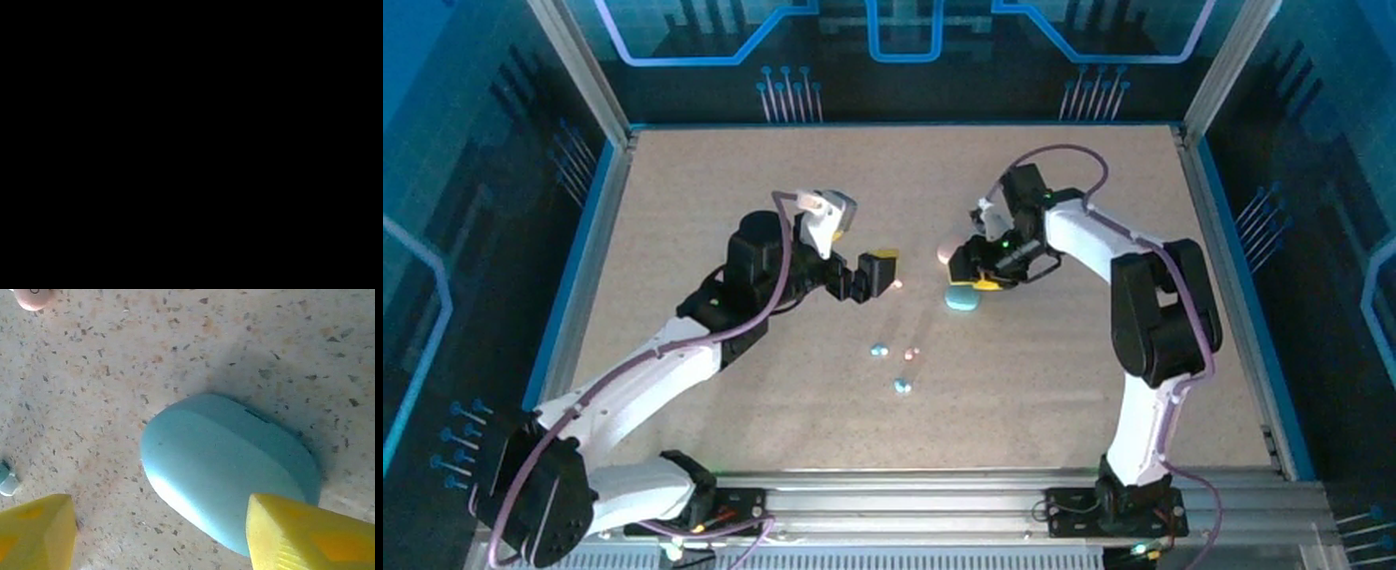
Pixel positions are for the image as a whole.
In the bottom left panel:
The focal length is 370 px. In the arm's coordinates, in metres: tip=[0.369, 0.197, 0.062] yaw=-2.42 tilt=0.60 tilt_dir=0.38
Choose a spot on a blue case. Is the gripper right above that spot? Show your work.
Blue case: at (230, 469)
Going straight down, the gripper lands at: (210, 463)
Error right in the image ≈ 0.006 m
Error up in the image ≈ 0.000 m
Image right, in the arm's axes = (cos(yaw), sin(yaw)) = (cos(-2.42), sin(-2.42)) = (-0.751, -0.661)
Image up, in the arm's axes = (-sin(yaw), cos(yaw)) = (0.661, -0.751)
Move = error right × image right + error up × image up = 0.006 × (-0.751, -0.661) + 0.000 × (0.661, -0.751) = (-0.005, -0.004) m
Target = tip + move = (0.369, 0.197) + (-0.005, -0.004) = (0.364, 0.193) m
Distance to move = √((-0.005)² + (-0.004)²) = 0.006 m
Lined up (within 0.02 m)? 0.006 < 0.02, so yes
